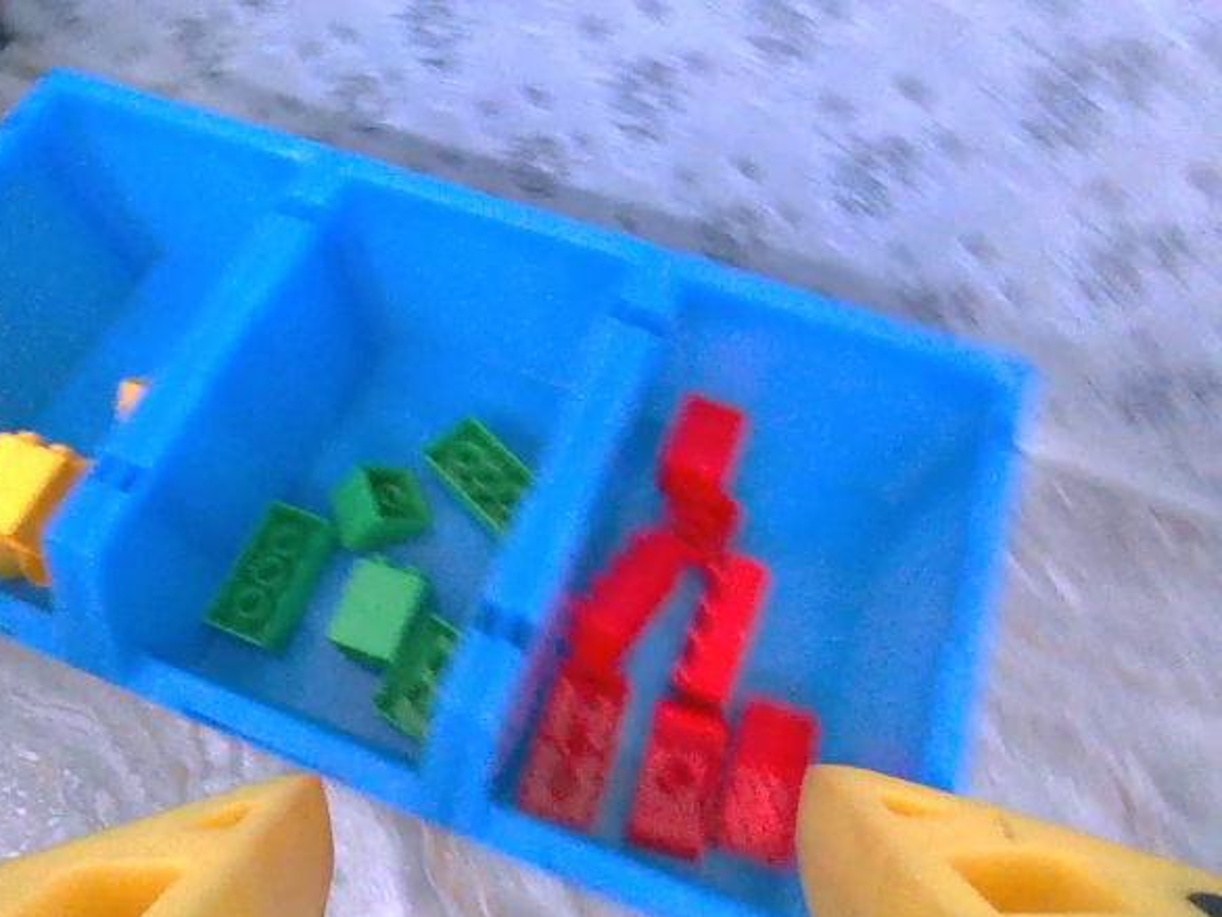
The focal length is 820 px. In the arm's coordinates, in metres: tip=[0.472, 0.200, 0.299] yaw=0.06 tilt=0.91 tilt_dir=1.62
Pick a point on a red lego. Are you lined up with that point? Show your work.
Red lego: at (778, 736)
Where the gripper would land if lowered straight down: (559, 882)
Gap right in the picture: about 0.092 m
Gap up in the picture: about 0.056 m
Picture right, in the arm's axes = (cos(yaw), sin(yaw)) = (cos(0.06), sin(0.06)) = (0.998, 0.060)
Picture up, in the arm's axes = (-sin(yaw), cos(yaw)) = (-0.060, 0.998)
Move = gap right * picture right + gap up * picture up = 0.092 * (0.998, 0.060) + 0.056 * (-0.060, 0.998) = (0.088, 0.061) m
Goal = tip + move = (0.472, 0.200) + (0.088, 0.061) = (0.560, 0.261) m
Distance to move = sqrt(0.088^2 + 0.061^2) = 0.107 m
Lined up (within 0.02 m)? 0.107 >= 0.02, so no
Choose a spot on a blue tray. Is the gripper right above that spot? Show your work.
Blue tray: at (318, 303)
Where the gripper would land if lowered straight down: (559, 882)
Gap right in the picture: about -0.105 m
Gap up in the picture: about 0.237 m
Picture right, in the arm's axes = (cos(yaw), sin(yaw)) = (cos(0.06), sin(0.06)) = (0.998, 0.060)
Picture up, in the arm's axes = (-sin(yaw), cos(yaw)) = (-0.060, 0.998)
Move = gap right * picture right + gap up * picture up = -0.105 * (0.998, 0.060) + 0.237 * (-0.060, 0.998) = (-0.119, 0.230) m
Goal = tip + move = (0.472, 0.200) + (-0.119, 0.230) = (0.353, 0.430) m
Distance to move = sqrt((-0.119)^2 + 0.230^2) = 0.259 m
Lined up (within 0.02 m)? 0.259 >= 0.02, so no
